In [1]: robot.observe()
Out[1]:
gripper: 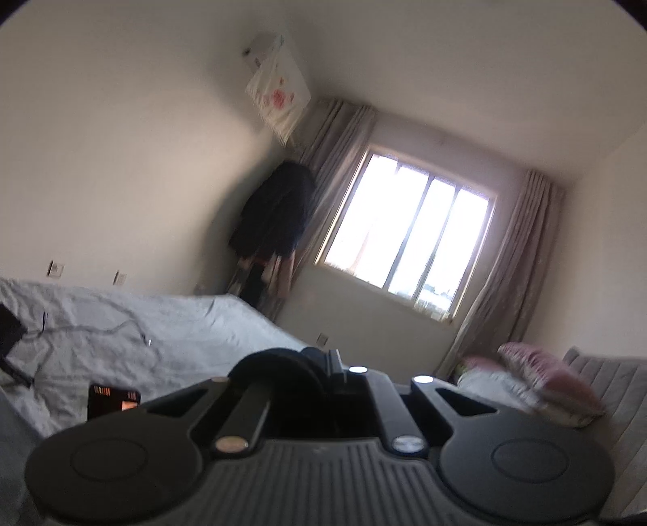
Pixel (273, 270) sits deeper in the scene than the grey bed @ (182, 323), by 1.45 m.
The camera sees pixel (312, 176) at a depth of 2.61 m.
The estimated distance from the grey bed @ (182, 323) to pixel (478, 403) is 1.16 m.
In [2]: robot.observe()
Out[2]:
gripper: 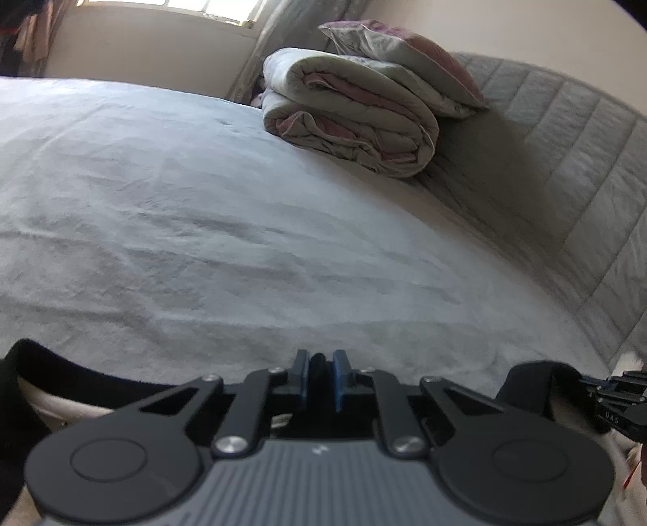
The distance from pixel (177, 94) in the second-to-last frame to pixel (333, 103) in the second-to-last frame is 1.79 m.
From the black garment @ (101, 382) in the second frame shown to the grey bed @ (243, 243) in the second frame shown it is 0.16 m.
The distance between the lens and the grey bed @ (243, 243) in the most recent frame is 0.24 m.
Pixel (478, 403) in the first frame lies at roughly 0.07 m from the camera.
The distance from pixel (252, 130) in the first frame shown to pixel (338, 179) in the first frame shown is 0.92 m.
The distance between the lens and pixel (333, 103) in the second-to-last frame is 2.68 m.
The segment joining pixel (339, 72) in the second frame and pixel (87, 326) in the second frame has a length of 0.73 m.
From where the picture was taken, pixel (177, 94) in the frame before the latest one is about 1.37 m away.
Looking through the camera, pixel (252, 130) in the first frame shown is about 2.13 m away.
